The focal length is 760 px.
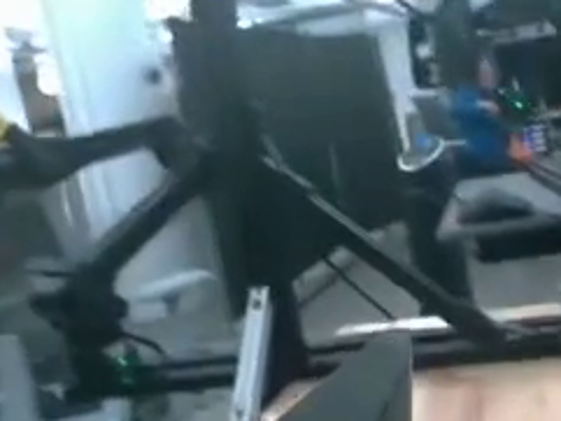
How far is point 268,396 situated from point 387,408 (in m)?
0.739

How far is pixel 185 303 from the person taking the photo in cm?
215.9

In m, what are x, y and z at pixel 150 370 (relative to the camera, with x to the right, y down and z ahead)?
(-0.147, 0.190, 0.932)

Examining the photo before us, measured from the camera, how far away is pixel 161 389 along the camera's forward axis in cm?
90.2

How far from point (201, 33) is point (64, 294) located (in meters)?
0.336

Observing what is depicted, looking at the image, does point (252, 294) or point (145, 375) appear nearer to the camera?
point (252, 294)

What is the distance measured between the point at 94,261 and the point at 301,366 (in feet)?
0.866

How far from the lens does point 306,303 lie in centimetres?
82.0

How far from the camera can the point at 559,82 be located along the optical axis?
0.539 m

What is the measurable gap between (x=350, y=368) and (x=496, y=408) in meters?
0.595

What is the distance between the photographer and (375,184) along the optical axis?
5.361 meters

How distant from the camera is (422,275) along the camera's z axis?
764 mm

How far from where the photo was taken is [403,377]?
8.8 cm

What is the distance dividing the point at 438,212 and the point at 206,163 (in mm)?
1044

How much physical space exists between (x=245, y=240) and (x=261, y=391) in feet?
0.515

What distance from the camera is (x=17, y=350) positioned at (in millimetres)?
2027

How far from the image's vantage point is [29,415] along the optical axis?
6.640ft

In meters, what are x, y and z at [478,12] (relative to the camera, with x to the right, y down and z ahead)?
(0.147, -0.146, 0.543)

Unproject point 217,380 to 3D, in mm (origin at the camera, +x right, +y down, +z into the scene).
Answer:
(-65, 190, 866)
